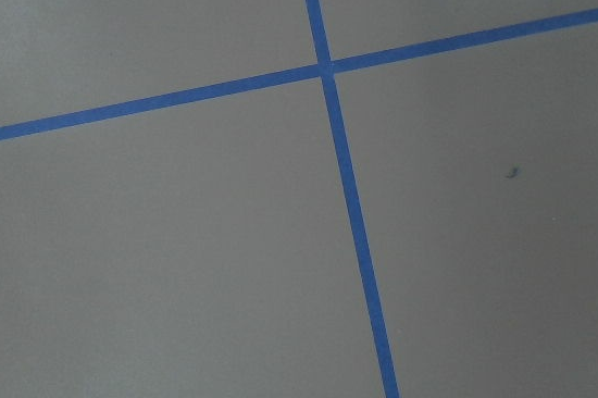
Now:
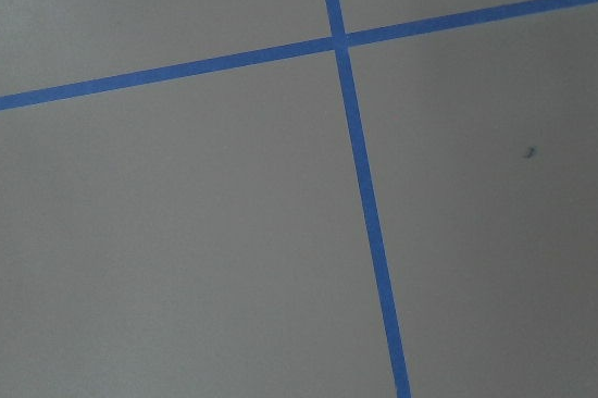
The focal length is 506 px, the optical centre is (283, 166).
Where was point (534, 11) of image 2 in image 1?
[513, 35]
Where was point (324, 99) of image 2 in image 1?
[312, 124]
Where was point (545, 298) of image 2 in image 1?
[530, 313]
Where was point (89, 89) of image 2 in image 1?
[84, 119]
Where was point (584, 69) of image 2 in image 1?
[562, 90]
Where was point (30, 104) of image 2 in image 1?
[28, 135]
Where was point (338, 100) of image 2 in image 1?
[326, 125]
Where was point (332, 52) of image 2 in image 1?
[318, 79]
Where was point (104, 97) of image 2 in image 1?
[99, 126]
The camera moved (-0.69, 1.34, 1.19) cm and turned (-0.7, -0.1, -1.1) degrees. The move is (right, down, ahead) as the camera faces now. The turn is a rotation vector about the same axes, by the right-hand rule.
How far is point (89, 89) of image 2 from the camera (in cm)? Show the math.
Same point in image 1: (84, 119)
Lens distortion: small
With the camera's turn undone = (84, 119) rotated by (0.7, 0.1, 1.1) degrees = (86, 109)
Disparity in y = 109 - 89 = 20 px
Pixels from centre = 109 - 166 = -57 px
Depth = (focal length · move down - pixels from centre · move ahead) / disparity = (506 · 1.34 - (-57) · 1.19) / 20 = (678.04 - (-67.83)) / 20 = 745.87 / 20 = 37.3 cm
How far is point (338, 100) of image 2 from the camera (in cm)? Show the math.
Same point in image 1: (326, 125)
Lens distortion: small
With the camera's turn undone = (326, 125) rotated by (0.7, 0.1, 1.1) degrees = (328, 120)
Disparity in y = 120 - 100 = 20 px
Pixels from centre = 120 - 166 = -46 px
Depth = (focal length · move down - pixels from centre · move ahead) / disparity = (506 · 1.34 - (-46) · 1.19) / 20 = (678.04 - (-54.74)) / 20 = 732.78 / 20 = 36.6 cm
